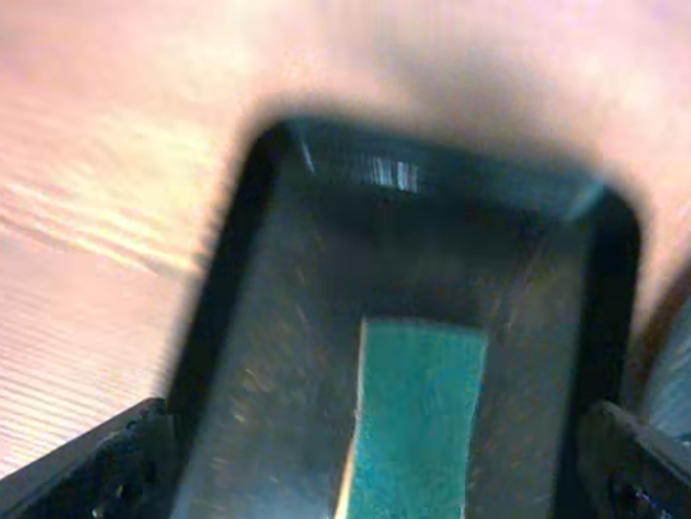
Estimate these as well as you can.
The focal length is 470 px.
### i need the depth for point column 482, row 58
270 mm

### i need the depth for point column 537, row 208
243 mm

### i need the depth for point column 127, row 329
248 mm

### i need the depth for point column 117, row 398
241 mm

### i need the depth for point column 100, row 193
268 mm

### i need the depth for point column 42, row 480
64 mm

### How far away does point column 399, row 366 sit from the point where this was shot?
203 mm

